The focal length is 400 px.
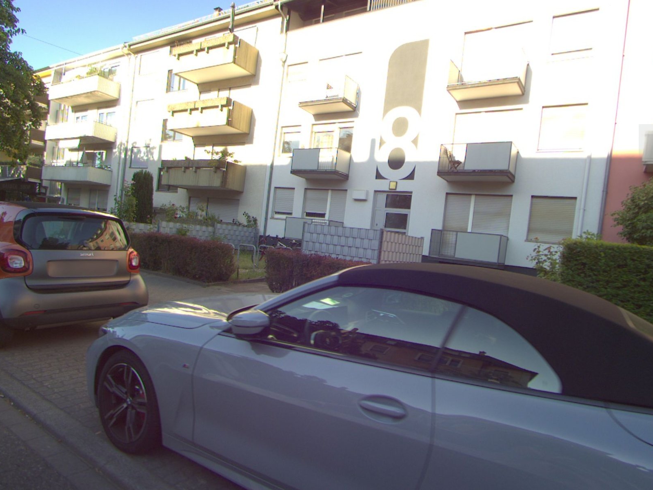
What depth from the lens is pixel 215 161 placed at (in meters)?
19.0

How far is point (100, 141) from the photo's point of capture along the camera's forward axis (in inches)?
1080

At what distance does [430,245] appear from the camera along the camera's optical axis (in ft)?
47.2

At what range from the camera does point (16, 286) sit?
439cm

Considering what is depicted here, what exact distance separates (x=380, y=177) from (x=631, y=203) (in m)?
8.48

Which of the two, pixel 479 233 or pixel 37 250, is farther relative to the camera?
pixel 479 233

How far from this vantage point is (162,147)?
24.3 m

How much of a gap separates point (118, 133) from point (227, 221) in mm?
11874

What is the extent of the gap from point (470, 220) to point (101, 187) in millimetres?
24690

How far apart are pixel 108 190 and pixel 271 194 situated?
14.4 m

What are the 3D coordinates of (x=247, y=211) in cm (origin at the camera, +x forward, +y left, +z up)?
(2003, 380, 156)

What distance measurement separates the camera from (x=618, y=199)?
36.5 ft

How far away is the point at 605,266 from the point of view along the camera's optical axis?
4.90 metres

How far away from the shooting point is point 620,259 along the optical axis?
4.84 metres

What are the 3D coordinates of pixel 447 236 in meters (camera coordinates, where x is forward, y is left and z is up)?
(14.20, -4.34, 0.28)

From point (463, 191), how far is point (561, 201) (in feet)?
10.1

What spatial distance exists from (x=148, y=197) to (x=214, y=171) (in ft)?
10.1

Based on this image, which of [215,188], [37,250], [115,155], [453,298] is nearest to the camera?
[453,298]

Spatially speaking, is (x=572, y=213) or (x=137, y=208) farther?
(x=137, y=208)

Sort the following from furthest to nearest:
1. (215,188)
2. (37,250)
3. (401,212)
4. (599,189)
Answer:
(215,188) > (401,212) > (599,189) > (37,250)

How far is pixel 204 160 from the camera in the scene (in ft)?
64.2

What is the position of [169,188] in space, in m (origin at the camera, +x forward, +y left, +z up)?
(23.86, 8.97, 3.08)

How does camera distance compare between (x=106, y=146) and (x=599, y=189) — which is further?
(x=106, y=146)
